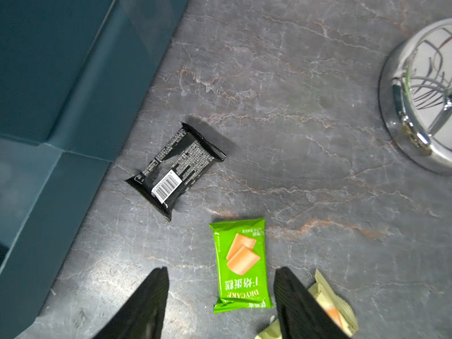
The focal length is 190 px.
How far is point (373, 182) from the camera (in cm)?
19.0
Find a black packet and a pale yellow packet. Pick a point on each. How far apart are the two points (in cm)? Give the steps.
Black packet: at (189, 154), depth ≈ 17.1 cm
Pale yellow packet: at (332, 304), depth ≈ 16.5 cm
Offset across the image ≈ 17.5 cm
Depth offset = 17.1 − 16.5 = 0.6 cm
Distance = √(offset across the image² + depth offset²) = √(17.5² + 0.6²) = 17.5 cm
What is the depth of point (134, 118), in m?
0.191
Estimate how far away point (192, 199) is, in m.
0.186
